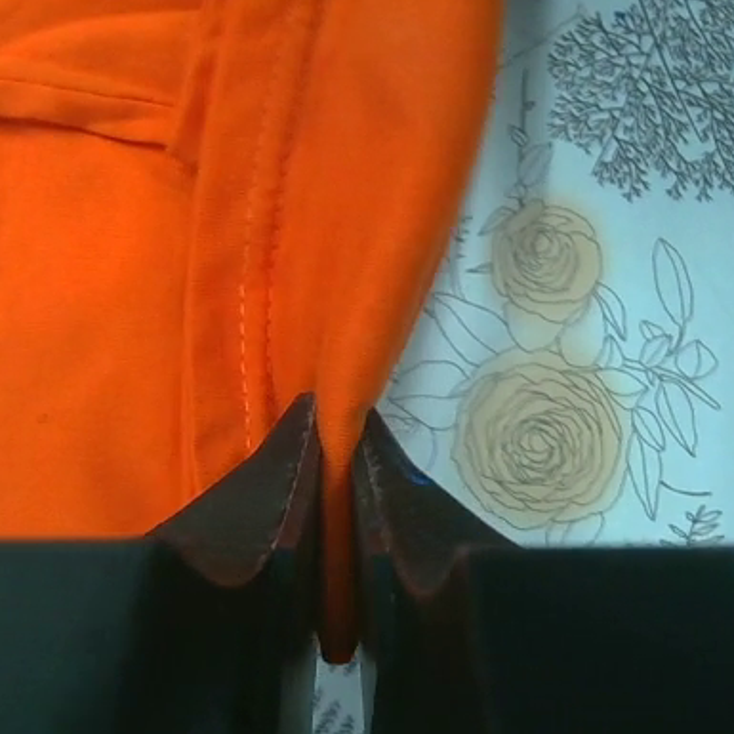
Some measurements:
the fabric @ (x=115, y=142) left-right relation to gripper: left
forward reach from the gripper tips to the fabric @ (x=115, y=142): 52 mm
